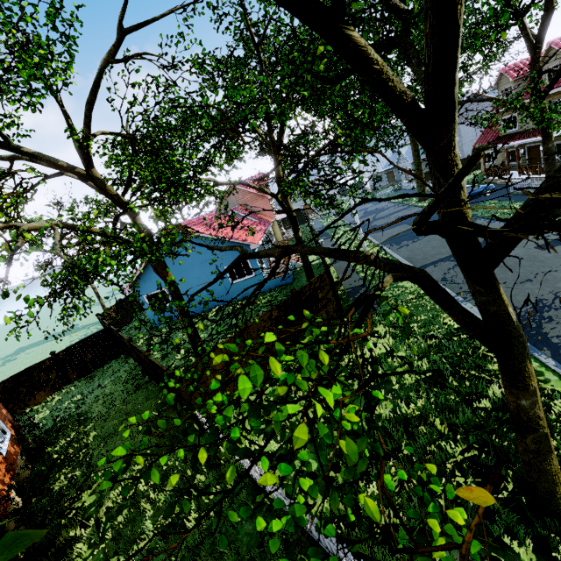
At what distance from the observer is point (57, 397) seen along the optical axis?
646 inches

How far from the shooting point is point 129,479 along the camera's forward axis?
2539 millimetres

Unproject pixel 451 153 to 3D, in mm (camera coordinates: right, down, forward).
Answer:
(2283, -1687, 3736)

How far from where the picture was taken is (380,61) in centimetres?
331

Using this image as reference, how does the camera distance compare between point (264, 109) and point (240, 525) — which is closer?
point (264, 109)

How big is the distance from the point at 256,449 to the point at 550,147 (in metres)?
20.4

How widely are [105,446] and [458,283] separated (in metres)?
16.5

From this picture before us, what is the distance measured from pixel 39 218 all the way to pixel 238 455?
9892 millimetres

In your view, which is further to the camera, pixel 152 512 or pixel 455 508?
pixel 152 512

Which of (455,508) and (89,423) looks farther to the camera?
(89,423)

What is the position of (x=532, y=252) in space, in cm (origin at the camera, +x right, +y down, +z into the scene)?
(1204, -132, 1340)

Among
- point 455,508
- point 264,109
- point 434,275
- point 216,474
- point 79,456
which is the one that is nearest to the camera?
point 455,508

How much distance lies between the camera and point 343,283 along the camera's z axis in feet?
58.6

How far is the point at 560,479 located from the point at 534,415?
131 cm

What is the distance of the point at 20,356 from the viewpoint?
31.5 m

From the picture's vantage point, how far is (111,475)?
2648 millimetres

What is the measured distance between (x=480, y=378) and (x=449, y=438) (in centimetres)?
238

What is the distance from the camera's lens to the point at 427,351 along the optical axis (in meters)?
9.54

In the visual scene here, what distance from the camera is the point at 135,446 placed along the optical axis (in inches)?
398

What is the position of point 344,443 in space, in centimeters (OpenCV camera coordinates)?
(48, 124, 213)

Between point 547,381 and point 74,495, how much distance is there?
1388 centimetres

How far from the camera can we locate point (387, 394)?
847cm

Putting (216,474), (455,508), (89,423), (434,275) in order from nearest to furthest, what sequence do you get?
(455,508)
(216,474)
(89,423)
(434,275)
